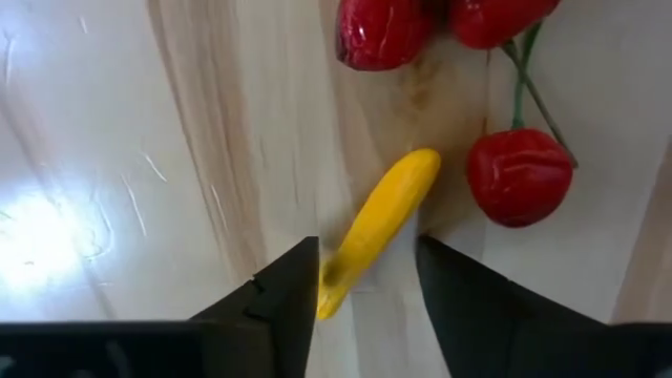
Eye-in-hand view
Q1. Quick one: depth of the spot at pixel <507, 126>? [centimeters] Leave out the unit.
A1. 8.5

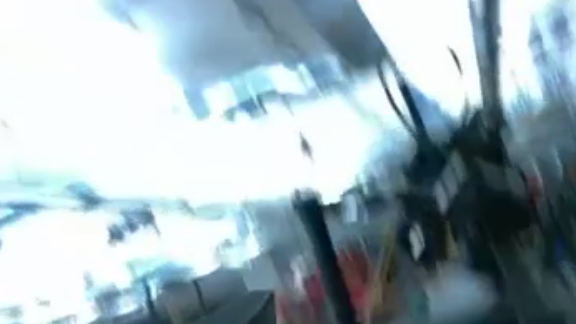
Q2. Quick one: depth of the spot at pixel <105, 103>? [centimeters] Leave out the unit.
A2. 365.7

